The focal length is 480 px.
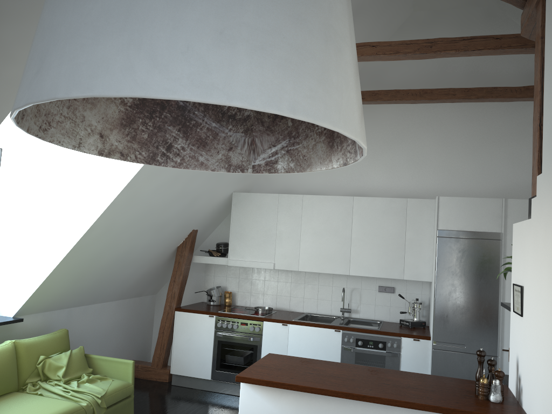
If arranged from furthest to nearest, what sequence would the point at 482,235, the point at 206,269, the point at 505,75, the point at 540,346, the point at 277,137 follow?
the point at 206,269
the point at 505,75
the point at 482,235
the point at 540,346
the point at 277,137

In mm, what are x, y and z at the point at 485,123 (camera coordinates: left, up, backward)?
(-2467, 981, -5632)

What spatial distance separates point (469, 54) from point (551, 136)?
2.02 meters

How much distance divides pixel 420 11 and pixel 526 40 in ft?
7.58

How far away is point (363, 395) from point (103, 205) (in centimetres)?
264

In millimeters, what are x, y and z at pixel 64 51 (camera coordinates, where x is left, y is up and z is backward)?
(316, 233, -715)

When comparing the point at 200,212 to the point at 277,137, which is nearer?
the point at 277,137

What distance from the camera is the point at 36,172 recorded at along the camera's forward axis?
435cm

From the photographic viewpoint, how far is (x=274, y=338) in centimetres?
535

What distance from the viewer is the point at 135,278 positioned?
18.6 feet

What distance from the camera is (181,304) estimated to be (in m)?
6.51

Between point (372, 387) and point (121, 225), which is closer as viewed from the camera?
point (372, 387)

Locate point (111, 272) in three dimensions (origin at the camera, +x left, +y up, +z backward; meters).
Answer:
(1.75, -0.70, -5.09)

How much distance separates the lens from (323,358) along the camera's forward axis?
5.17 metres

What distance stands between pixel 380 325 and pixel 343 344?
1.71ft

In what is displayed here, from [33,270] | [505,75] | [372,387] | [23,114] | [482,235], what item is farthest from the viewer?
[505,75]

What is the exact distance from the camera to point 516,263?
3.09 m

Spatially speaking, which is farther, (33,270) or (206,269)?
(206,269)

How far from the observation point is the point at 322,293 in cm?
598

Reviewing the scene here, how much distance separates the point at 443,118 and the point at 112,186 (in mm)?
3916

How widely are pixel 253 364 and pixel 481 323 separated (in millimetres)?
2617

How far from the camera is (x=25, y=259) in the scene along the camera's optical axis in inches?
169

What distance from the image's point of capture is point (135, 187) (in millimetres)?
4206
